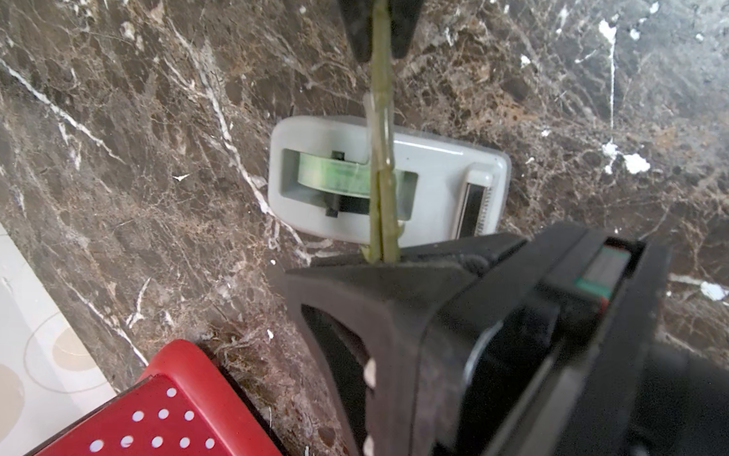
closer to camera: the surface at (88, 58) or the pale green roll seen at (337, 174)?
the pale green roll seen at (337, 174)

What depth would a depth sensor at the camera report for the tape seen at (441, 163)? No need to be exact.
138 mm

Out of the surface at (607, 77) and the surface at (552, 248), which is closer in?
the surface at (552, 248)

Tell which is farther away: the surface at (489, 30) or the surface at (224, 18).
the surface at (224, 18)

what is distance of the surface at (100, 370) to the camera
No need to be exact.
382 mm

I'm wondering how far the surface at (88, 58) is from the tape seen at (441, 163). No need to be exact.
320 mm

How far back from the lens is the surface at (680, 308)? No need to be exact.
144 mm

